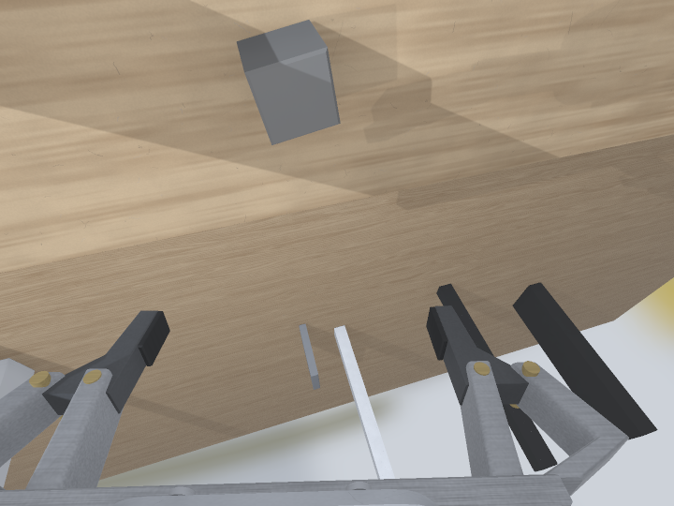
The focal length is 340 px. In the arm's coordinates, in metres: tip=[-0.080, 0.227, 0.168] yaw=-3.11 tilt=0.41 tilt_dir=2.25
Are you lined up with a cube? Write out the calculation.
Cube: at (290, 81)
Going straight down, the gripper lands at: (258, 150)
Gap right in the picture ~ 0.018 m
Gap up in the picture ~ 0.052 m
Picture right, in the arm's axes = (cos(yaw), sin(yaw)) = (cos(-3.11), sin(-3.11)) = (-1.000, -0.032)
Picture up, in the arm's axes = (-sin(yaw), cos(yaw)) = (0.032, -1.000)
Move = gap right * picture right + gap up * picture up = 0.018 * (-1.000, -0.032) + 0.052 * (0.032, -1.000) = (-0.016, -0.053) m
Target = tip + move = (-0.080, 0.227) + (-0.016, -0.053) = (-0.096, 0.174) m
Length of the move = sqrt((-0.016)**2 + (-0.053)**2) = 0.055 m
Lined up (within 0.02 m)? 0.055 >= 0.02, so no
